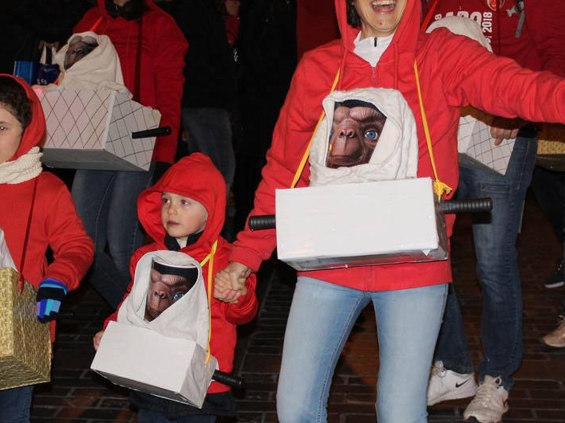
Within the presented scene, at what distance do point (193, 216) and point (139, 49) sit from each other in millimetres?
2778

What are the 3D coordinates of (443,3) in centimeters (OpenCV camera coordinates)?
(75, -97, 564)

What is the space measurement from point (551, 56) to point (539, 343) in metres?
2.38

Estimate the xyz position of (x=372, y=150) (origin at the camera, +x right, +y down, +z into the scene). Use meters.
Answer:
(0.26, -0.18, 3.56)

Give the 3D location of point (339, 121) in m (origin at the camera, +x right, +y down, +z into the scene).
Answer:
(0.17, -0.27, 3.60)

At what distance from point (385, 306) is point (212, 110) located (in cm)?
473

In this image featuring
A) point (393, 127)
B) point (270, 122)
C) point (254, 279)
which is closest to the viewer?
point (393, 127)

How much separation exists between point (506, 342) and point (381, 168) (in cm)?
243

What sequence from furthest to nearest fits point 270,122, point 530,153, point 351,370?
1. point 270,122
2. point 351,370
3. point 530,153

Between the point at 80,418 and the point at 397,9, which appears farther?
the point at 80,418

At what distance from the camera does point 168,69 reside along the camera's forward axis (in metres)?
7.04

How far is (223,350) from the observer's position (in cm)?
431

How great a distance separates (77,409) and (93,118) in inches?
58.2

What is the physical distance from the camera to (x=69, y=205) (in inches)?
181

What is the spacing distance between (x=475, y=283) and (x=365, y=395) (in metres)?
2.93

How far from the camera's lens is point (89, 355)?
7.02 meters

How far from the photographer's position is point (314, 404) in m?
3.85

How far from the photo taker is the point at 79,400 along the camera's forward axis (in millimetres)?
6124

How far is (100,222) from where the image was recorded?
6.78 m

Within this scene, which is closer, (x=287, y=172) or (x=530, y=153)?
(x=287, y=172)

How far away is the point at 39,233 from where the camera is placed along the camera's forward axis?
178 inches

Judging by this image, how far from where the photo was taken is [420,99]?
384cm

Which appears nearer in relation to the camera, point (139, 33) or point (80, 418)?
point (80, 418)
